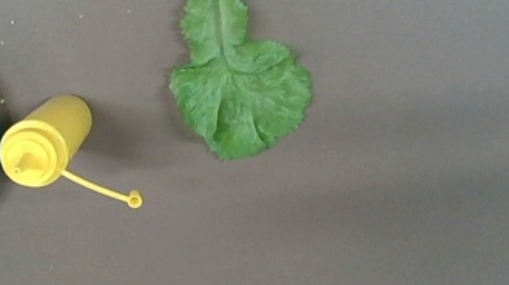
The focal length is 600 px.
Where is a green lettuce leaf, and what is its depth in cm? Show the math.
Location: (242, 91)
Edge pixels: (185, 13), (278, 140)
Size in pixels = √((278 - 185)² + (140 - 13)²) = 157 px
Physical size ≈ 14.3 cm
Distance = focal length × physical size / size in pixels = 600 × 14.3 / 157 = 54.6 cm
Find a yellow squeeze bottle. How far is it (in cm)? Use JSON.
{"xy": [39, 145], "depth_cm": 39.8}
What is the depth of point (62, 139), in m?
0.415
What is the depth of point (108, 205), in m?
0.567
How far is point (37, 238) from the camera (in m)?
0.573
